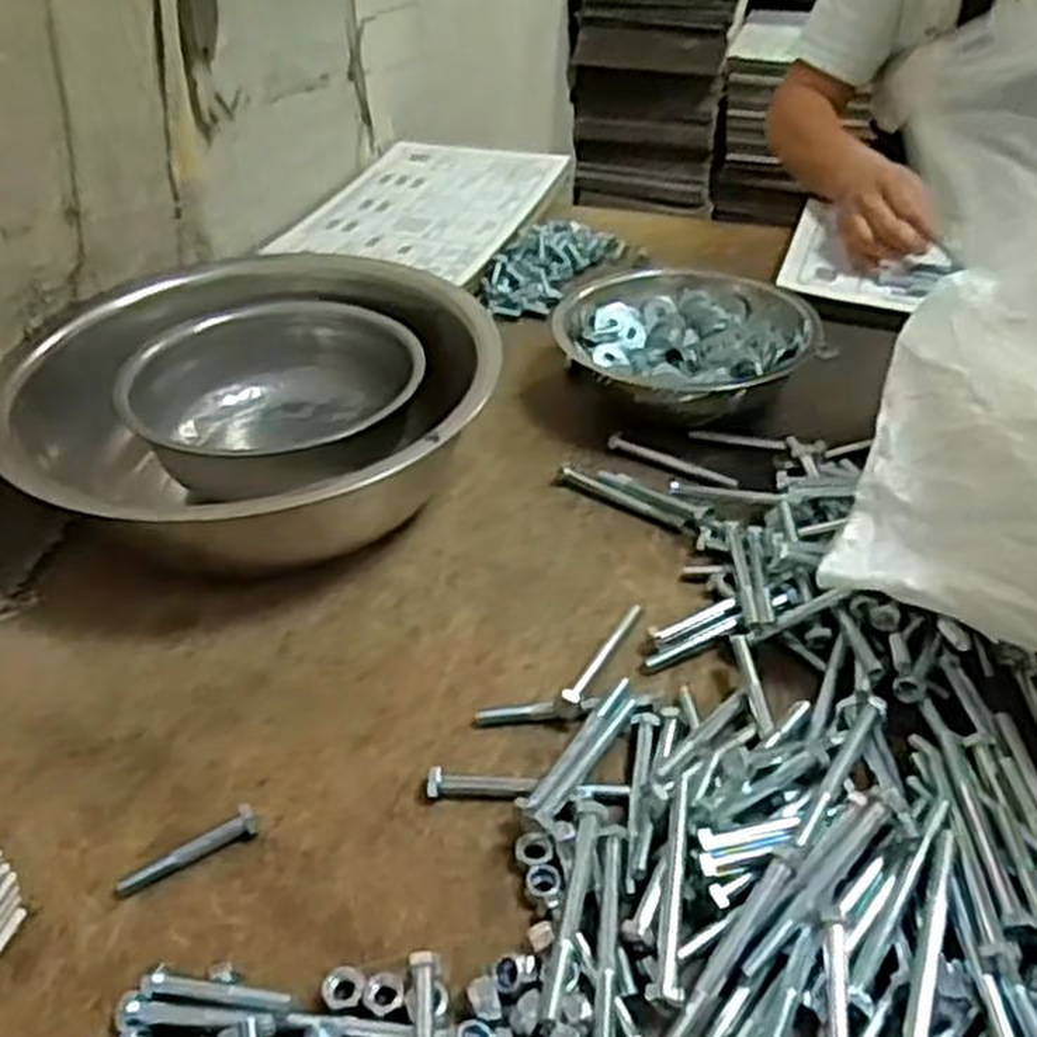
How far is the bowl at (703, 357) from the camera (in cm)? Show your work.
Opposite edges: (552, 336), (822, 336)
Actual span ≈ 22.3 cm
Span in pixels = 822 - 552 = 270 px
Focal length ≈ 1000 px
Distance = focal length × actual span / span in pixels = 1000 × 22.3 / 270 = 82.6 cm
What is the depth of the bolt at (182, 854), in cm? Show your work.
Opposite edges: (117, 898), (255, 814)
Actual span ≈ 8.1 cm
Span in pixels = √((255 - 117)² + (898 - 814)²) = 162 px
Distance = focal length × actual span / span in pixels = 1000 × 8.1 / 162 = 50.0 cm
